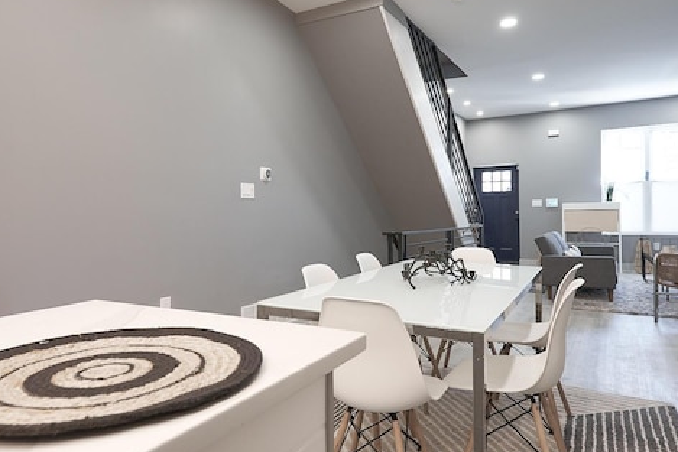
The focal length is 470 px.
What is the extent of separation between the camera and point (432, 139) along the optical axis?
4.86 m

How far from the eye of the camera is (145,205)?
2.95 meters

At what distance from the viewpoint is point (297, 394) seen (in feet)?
2.22

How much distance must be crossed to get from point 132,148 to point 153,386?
8.63 feet

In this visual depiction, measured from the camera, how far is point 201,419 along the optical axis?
483 mm

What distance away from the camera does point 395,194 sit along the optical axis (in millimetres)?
5642

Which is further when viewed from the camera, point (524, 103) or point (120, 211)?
point (524, 103)

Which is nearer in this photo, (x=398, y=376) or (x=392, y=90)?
(x=398, y=376)

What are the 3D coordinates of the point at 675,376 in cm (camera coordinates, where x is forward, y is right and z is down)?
(315, 222, 99)

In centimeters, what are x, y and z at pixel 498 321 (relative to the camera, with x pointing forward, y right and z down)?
(171, 57, 34)

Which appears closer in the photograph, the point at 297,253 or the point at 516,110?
the point at 297,253

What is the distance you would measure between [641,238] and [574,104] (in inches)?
101

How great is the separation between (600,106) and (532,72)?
2.97m

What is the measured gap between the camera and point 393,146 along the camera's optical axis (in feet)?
16.4

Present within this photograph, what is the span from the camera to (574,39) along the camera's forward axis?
5.15 metres

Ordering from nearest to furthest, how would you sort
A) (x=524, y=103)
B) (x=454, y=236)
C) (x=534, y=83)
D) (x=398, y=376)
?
(x=398, y=376), (x=454, y=236), (x=534, y=83), (x=524, y=103)

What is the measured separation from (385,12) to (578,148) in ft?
19.9

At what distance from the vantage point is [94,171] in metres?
2.66

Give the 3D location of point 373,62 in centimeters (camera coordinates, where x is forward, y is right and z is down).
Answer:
(436, 32, -151)

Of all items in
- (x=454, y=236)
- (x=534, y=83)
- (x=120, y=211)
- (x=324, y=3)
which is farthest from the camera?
(x=534, y=83)

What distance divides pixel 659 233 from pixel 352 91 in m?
6.29

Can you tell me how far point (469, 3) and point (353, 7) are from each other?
105 cm

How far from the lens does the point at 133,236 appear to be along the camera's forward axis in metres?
2.88
